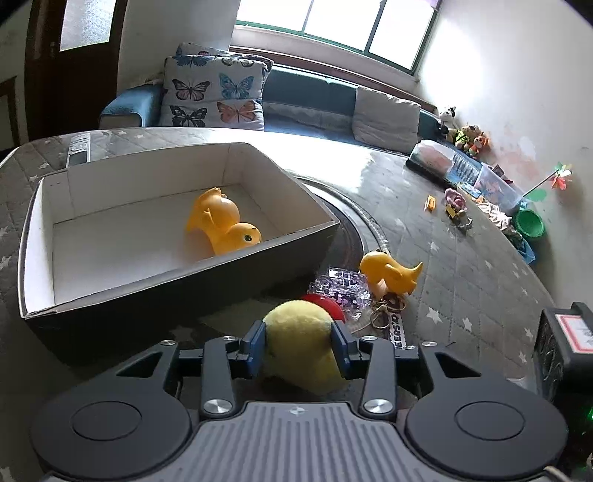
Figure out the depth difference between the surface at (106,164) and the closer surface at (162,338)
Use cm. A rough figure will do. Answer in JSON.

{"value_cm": 3}

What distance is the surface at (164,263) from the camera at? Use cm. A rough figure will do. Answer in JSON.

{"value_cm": 25}

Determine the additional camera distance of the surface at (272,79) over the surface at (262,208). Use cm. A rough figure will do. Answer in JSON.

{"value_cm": 120}

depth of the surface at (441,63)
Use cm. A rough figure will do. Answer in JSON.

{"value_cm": 207}

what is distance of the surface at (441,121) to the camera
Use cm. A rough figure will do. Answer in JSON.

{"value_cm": 212}

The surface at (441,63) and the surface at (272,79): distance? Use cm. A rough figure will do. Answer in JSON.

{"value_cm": 196}

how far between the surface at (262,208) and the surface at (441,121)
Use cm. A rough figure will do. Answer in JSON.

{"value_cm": 259}

